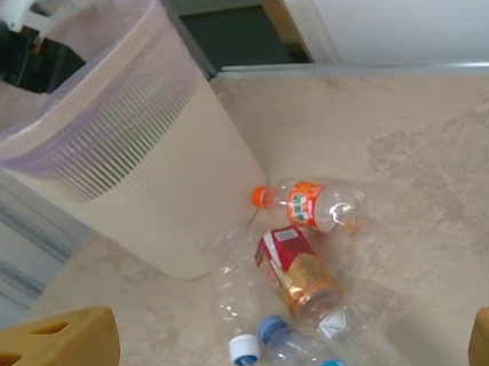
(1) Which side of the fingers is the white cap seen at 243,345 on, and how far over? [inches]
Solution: left 2.1in
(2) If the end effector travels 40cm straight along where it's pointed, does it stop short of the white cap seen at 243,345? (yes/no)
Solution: no
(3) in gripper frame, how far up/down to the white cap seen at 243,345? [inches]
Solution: down 11.8in
